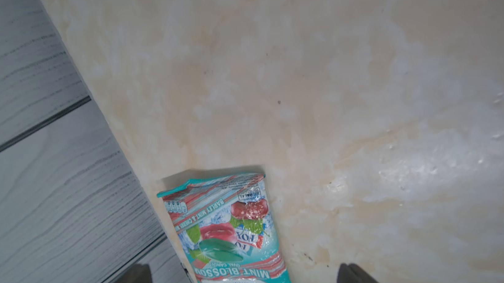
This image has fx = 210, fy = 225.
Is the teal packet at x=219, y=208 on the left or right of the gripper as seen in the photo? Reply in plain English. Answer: To grasp the teal packet at x=219, y=208, the jaws have to slide left.
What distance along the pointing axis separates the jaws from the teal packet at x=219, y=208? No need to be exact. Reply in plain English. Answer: Counting only the direction the gripper points, the teal packet at x=219, y=208 is ahead of the jaw tips by 9 centimeters.
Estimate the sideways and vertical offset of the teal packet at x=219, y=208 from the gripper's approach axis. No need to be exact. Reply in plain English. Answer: Aligning the claw with the teal packet at x=219, y=208 in the end effector's frame takes 2 centimeters to the left and 5 centimeters down.
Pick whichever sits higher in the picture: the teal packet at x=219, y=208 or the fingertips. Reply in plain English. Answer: The teal packet at x=219, y=208 is higher in the picture.
